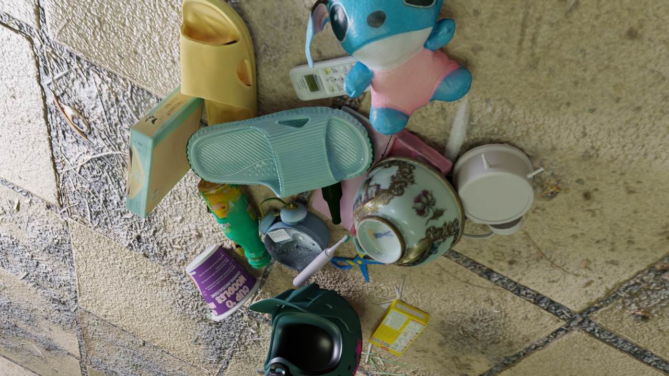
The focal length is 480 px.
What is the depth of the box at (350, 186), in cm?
74.0
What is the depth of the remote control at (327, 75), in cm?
64.0
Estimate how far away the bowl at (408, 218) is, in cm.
65.4
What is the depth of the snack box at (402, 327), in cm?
97.7
